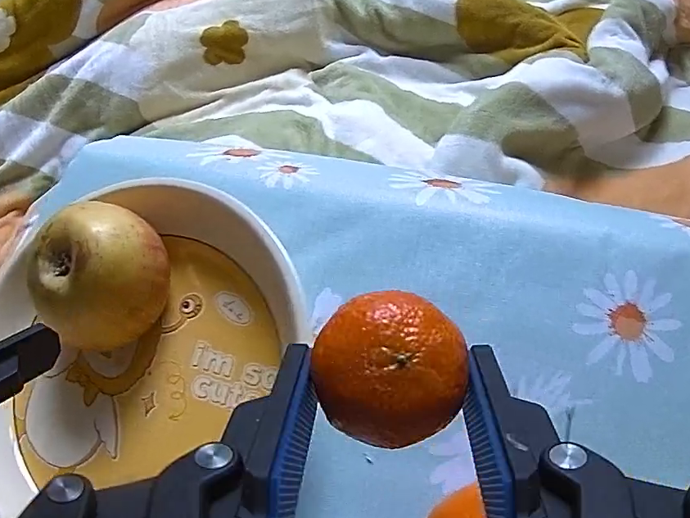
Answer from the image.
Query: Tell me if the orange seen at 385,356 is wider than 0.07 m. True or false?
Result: False
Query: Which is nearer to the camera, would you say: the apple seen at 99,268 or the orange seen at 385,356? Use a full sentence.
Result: Of the two, the apple seen at 99,268 and the orange seen at 385,356, the one nearest the camera is the orange.
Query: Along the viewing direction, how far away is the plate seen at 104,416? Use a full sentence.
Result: Relative to the camera, the plate seen at 104,416 sits at a depth of 20.6 cm.
